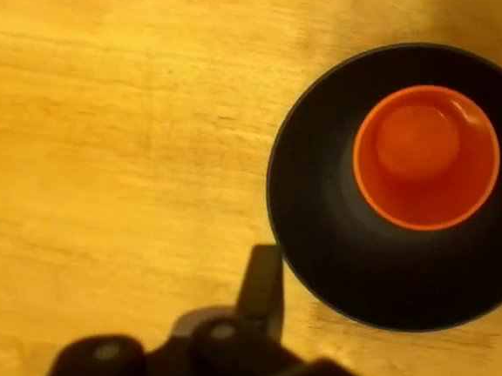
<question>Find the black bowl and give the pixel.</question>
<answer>x=388, y=276</answer>
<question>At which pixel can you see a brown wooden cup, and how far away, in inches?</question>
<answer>brown wooden cup not visible</answer>
